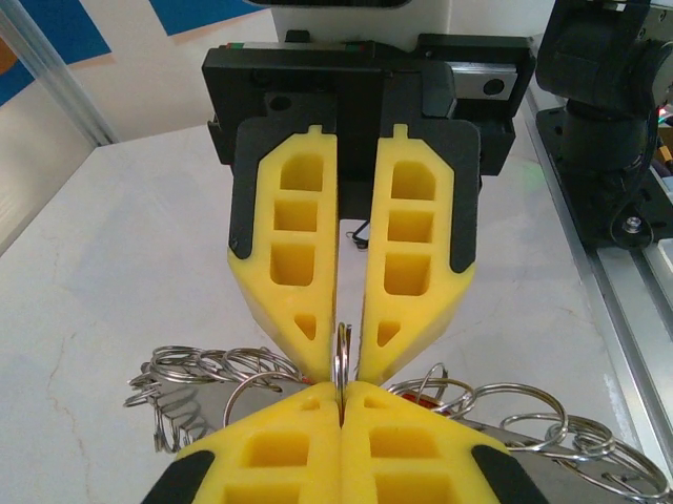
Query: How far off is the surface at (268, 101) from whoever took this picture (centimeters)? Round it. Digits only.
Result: 12
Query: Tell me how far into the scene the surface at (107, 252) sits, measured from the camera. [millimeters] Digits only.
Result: 512
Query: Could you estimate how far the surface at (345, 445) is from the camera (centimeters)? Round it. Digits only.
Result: 6
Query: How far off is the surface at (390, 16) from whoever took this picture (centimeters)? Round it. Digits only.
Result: 12
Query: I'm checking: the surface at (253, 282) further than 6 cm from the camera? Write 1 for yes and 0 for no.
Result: 1
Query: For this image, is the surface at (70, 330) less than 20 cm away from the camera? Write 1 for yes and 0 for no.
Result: 0
